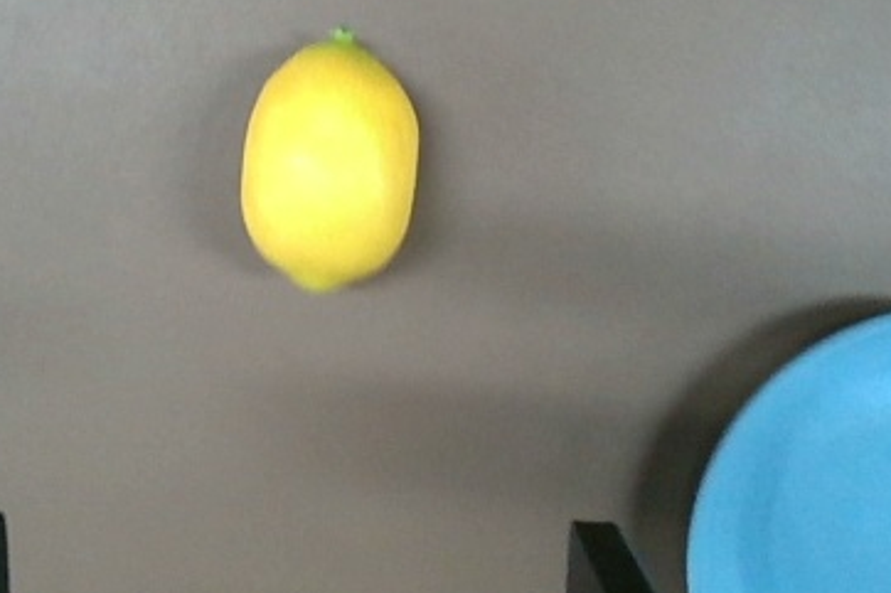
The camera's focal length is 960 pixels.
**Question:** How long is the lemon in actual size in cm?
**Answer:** Approx. 9.0 cm

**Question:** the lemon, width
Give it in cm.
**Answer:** Approx. 5.9 cm

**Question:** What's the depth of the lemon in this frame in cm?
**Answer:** Approx. 31.9 cm

